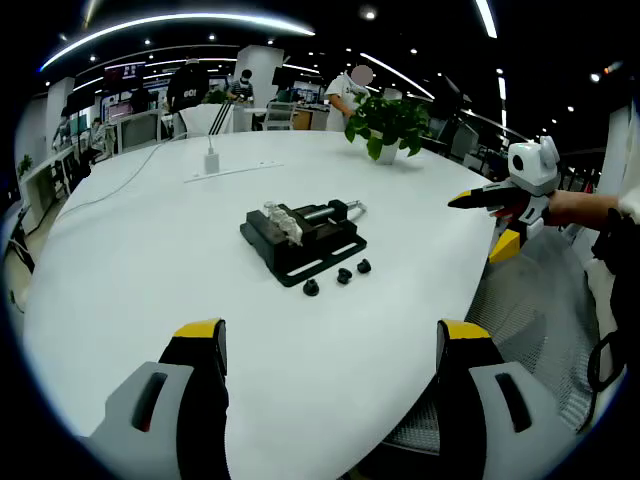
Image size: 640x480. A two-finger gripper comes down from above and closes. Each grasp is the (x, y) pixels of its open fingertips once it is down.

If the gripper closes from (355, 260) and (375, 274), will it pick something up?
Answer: Yes

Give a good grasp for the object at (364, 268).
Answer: [[352, 259], [373, 280]]

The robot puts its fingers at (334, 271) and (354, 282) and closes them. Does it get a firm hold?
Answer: Yes

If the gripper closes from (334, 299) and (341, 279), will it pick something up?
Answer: No

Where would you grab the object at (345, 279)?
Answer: [[328, 274], [358, 283]]

